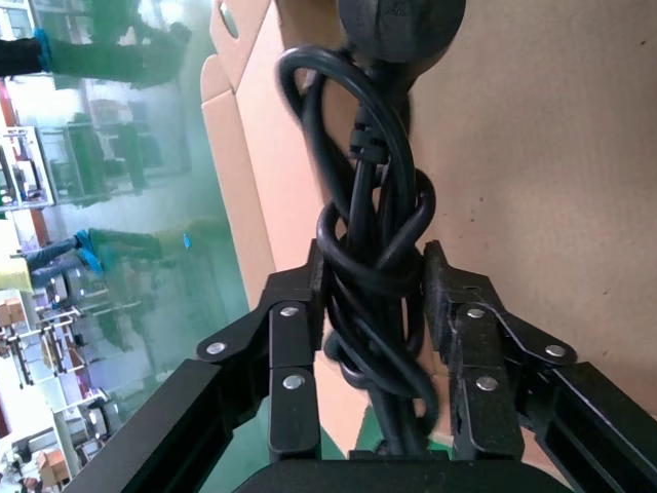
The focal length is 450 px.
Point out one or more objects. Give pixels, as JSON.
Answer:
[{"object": "power cord", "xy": [375, 258]}]

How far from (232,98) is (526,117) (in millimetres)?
258

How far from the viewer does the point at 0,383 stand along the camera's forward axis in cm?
575.9

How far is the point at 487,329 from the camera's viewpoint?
0.374 feet

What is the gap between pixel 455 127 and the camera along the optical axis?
22.2cm

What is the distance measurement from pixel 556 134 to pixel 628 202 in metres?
0.040

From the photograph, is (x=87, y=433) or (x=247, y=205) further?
(x=87, y=433)

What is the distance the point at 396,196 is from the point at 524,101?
9.2cm

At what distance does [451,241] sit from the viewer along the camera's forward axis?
0.808 feet

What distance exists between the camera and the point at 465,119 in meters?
0.216

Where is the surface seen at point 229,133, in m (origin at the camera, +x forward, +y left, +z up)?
(0.395, 0.086, 0.099)

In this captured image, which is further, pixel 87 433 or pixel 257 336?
pixel 87 433

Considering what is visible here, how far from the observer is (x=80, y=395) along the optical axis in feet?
20.413

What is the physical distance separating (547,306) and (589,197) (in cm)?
5.8

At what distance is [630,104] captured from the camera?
160 mm

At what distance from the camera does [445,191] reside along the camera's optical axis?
0.238m

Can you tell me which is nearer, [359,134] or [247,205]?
[359,134]

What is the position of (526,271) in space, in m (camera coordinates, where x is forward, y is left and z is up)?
(0.215, -0.098, -0.012)
